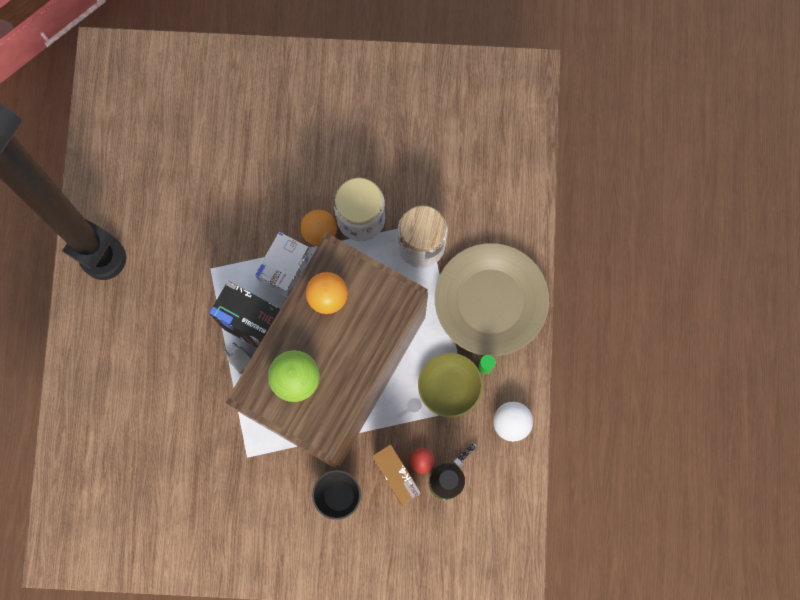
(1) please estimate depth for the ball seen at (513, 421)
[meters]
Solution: It's about 2.05 meters away.
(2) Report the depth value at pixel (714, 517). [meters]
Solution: 2.83 meters from the camera.
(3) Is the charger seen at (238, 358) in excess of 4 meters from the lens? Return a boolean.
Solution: False
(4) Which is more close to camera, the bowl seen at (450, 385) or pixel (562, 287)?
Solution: It's the bowl seen at (450, 385).
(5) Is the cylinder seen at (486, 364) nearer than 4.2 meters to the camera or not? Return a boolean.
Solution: True
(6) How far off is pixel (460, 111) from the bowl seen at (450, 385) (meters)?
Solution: The distance is about 0.50 meters.
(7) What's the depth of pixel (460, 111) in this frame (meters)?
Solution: 2.22 meters.
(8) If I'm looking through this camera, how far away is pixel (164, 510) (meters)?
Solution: The depth is 2.09 meters.
